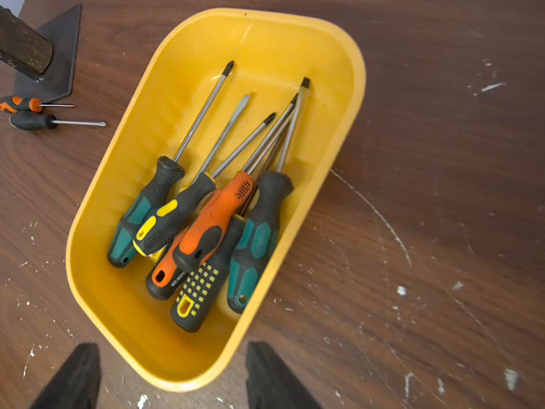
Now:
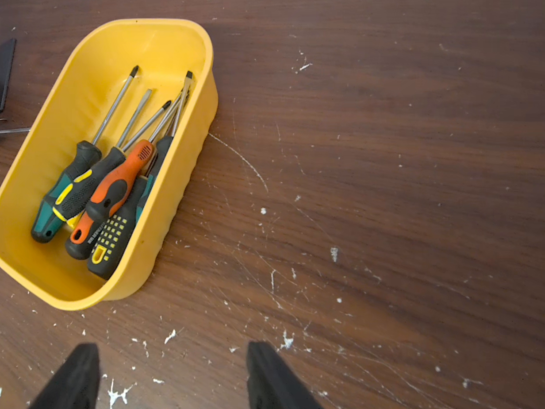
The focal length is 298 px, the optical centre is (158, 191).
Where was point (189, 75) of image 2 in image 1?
[305, 83]
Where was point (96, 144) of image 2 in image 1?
[179, 160]
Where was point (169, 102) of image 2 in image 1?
[273, 116]
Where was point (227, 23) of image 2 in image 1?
[364, 4]
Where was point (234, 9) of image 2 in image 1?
out of view
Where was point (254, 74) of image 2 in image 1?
[403, 88]
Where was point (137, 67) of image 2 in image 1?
[232, 62]
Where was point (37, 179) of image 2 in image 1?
[115, 198]
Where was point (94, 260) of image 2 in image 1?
[180, 313]
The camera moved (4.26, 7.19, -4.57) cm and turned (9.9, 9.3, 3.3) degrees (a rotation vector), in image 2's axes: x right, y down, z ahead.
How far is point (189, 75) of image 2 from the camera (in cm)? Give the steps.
In image 1: (305, 83)
Lens distortion: small, but non-square pixels can throw off triangulation
Estimated depth: about 31.4 cm
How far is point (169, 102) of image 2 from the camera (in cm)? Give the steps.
In image 1: (273, 116)
Lens distortion: small, but non-square pixels can throw off triangulation
Estimated depth: about 32.5 cm
